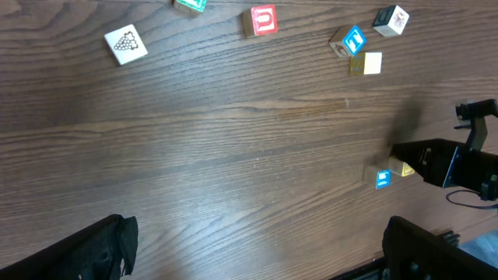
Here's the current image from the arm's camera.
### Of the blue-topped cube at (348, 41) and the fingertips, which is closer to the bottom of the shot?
the fingertips

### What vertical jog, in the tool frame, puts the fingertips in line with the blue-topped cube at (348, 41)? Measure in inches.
up by 1.7 in

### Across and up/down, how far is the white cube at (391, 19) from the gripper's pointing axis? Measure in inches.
right by 7.9 in and up by 2.8 in

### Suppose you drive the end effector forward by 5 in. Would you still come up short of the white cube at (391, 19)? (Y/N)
Y

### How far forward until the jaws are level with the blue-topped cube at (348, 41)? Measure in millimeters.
about 290 mm

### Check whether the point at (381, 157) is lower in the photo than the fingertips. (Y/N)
N

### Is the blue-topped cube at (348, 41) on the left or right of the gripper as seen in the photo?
right

